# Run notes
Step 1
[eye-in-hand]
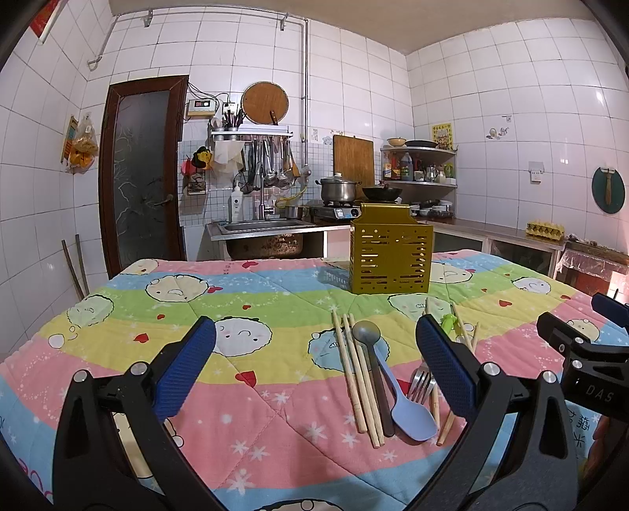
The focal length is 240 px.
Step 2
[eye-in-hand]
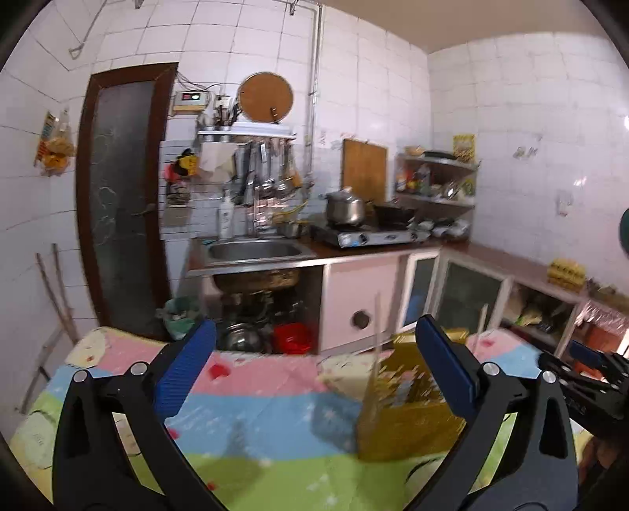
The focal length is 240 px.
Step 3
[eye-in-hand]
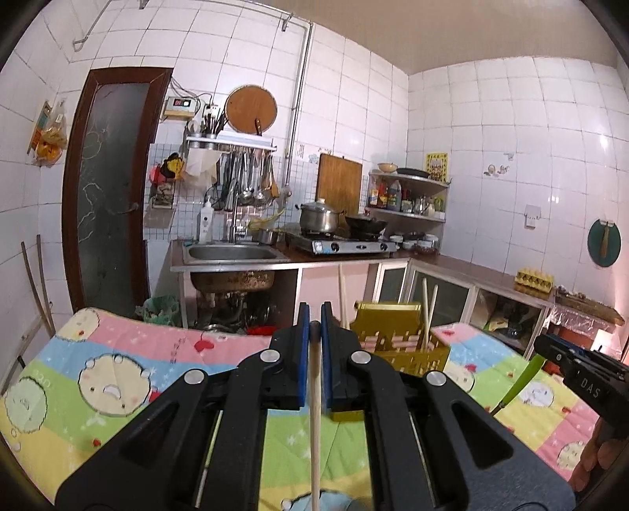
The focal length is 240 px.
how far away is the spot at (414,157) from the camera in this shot 2240mm
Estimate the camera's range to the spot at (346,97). 1788mm
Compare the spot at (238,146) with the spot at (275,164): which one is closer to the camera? The spot at (238,146)
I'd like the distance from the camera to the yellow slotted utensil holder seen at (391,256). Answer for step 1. 423mm
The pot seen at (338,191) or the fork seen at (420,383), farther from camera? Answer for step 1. The pot
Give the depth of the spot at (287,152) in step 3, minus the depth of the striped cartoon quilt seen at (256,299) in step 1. 1210mm
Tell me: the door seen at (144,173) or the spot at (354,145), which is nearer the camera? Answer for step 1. The door seen at (144,173)
